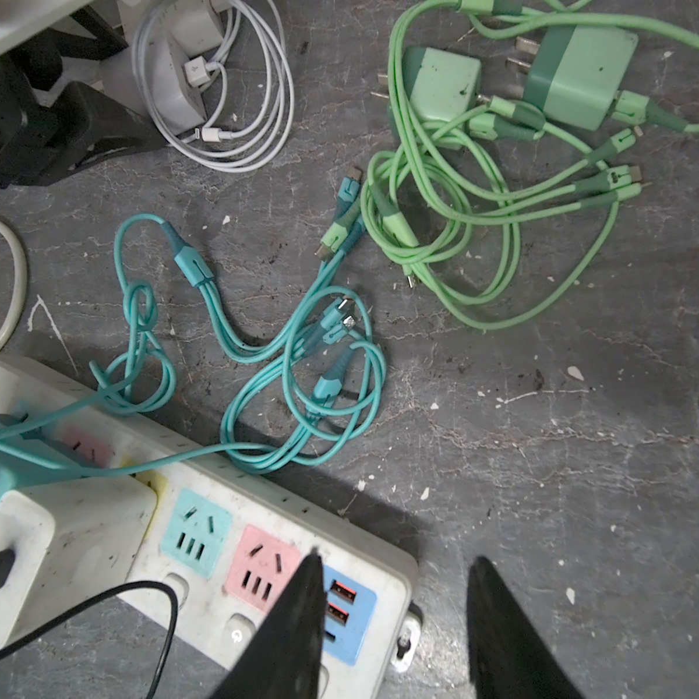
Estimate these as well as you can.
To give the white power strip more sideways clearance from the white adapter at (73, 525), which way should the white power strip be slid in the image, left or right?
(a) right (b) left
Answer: (a)
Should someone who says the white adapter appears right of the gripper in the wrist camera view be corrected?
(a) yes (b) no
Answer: (a)
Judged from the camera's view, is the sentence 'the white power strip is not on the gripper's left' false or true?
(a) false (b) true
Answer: (a)
